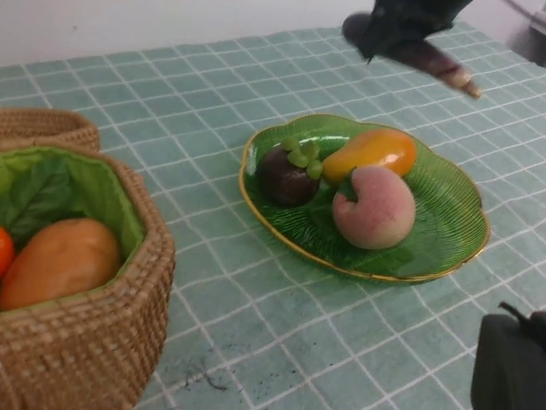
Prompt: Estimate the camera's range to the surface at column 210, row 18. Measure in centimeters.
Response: Around 76.7 cm

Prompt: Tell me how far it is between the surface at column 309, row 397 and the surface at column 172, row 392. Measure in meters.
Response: Around 0.092 m

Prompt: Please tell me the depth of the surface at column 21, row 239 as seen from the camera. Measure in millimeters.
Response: Around 407 mm

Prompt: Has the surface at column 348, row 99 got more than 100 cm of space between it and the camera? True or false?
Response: False

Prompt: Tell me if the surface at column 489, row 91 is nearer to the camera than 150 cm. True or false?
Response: True

